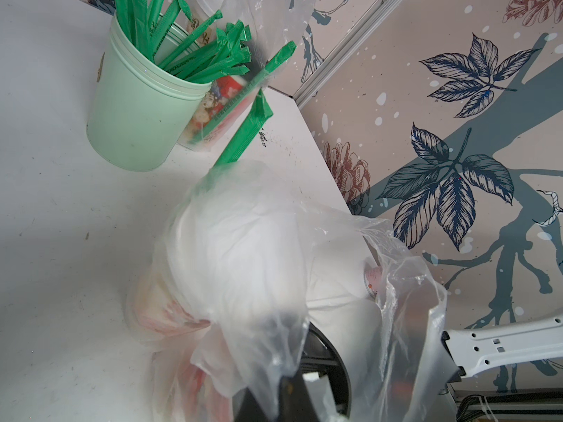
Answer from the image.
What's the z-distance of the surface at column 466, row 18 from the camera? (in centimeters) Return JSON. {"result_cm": 58.7}
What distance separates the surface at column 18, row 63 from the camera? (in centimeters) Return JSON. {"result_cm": 28.3}
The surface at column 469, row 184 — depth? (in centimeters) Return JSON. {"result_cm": 60.3}
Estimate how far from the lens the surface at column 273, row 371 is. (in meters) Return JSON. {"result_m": 0.073}
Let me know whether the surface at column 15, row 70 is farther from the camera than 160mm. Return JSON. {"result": true}
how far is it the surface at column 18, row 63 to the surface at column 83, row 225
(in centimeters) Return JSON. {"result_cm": 22.1}
